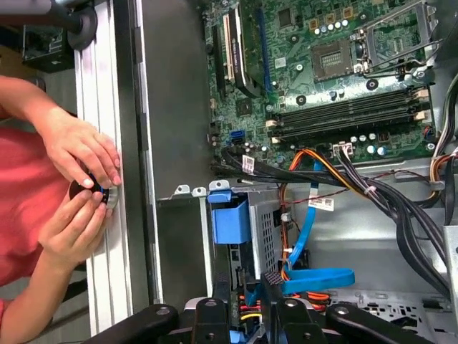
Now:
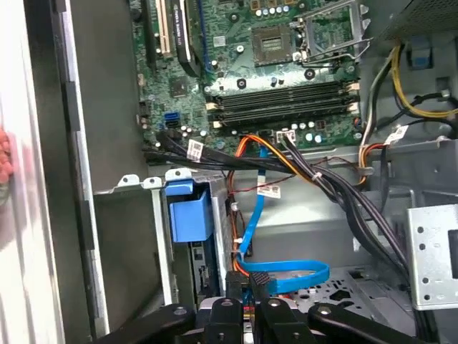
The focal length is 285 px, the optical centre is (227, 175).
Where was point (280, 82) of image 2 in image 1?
[340, 96]
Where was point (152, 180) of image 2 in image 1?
[199, 190]
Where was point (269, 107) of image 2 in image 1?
[328, 121]
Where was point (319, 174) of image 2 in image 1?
[372, 188]
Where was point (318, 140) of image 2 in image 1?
[382, 153]
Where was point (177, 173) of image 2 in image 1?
[218, 184]
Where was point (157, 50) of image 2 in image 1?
[225, 77]
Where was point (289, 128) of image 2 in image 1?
[347, 141]
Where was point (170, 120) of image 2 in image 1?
[236, 138]
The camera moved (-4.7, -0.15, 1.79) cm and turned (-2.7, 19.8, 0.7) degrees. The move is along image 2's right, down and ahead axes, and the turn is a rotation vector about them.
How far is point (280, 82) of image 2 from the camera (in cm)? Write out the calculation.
Match in image 1: (340, 96)
Lens distortion: small
Without the rotation = (340, 96) rotated by (2.7, -19.8, -0.7) degrees = (236, 87)
Parallax in x = 236 - 280 = -44 px
Pixels from centre = 236 - 227 = 9 px
Depth = (focal length × move right - pixels from centre × move ahead) / parallax = (285 × (-4.7) - 9 × 1.79) / (-44) = (-1339.5 - 16.11) / (-44) = -1355.61 / (-44) = 30.8 cm
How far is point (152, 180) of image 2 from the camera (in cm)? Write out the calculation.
Match in image 1: (199, 190)
Lens distortion: small
Without the rotation = (199, 190) rotated by (2.7, -19.8, -0.7) degrees = (92, 178)
Parallax in x = 92 - 152 = -60 px
Pixels from centre = 92 - 227 = -135 px
Depth = (focal length × move right - pixels from centre × move ahead) / parallax = (285 × (-4.7) - (-135) × 1.79) / (-60) = (-1339.5 - (-241.65)) / (-60) = -1097.85 / (-60) = 18.3 cm
